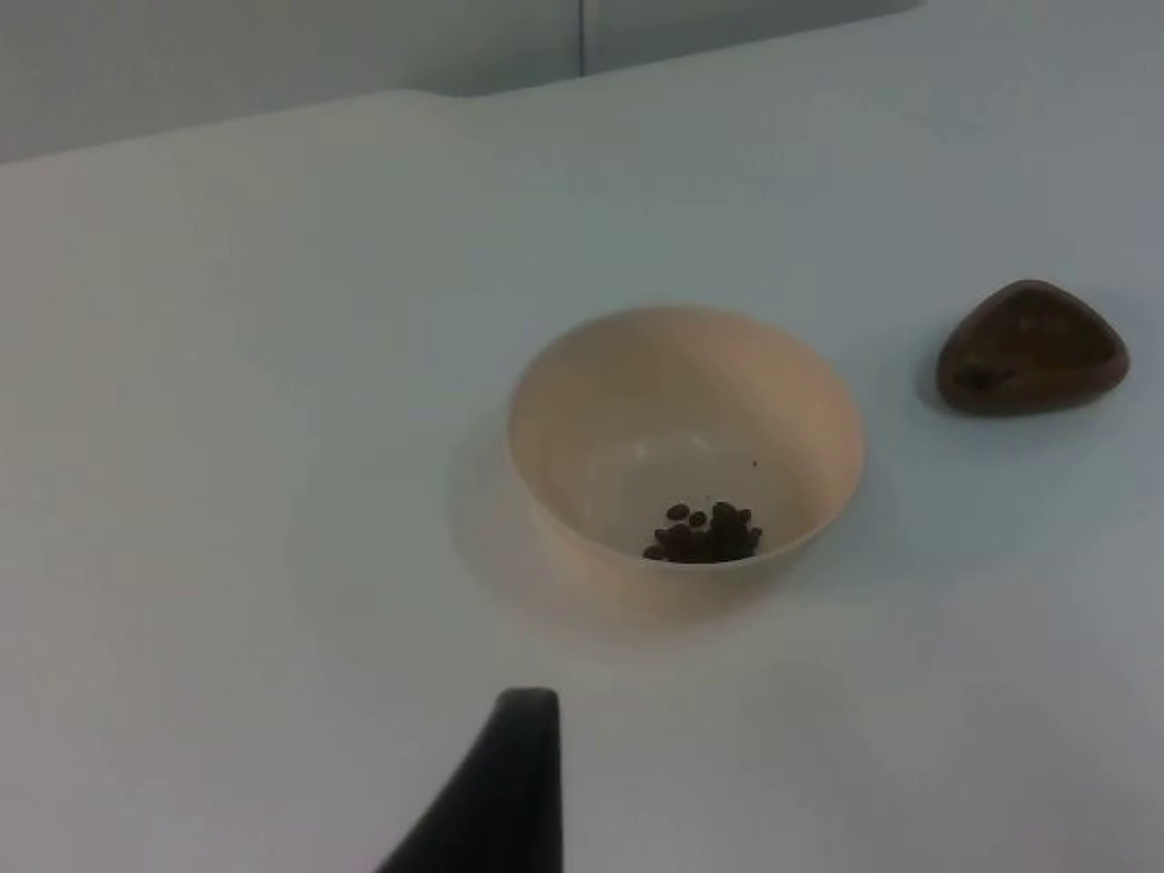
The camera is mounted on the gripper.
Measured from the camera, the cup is 56.2 centimetres away.
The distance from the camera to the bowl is 50.7 centimetres.
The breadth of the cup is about 9.2 centimetres.
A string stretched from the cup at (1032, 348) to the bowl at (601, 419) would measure 22.6 centimetres.
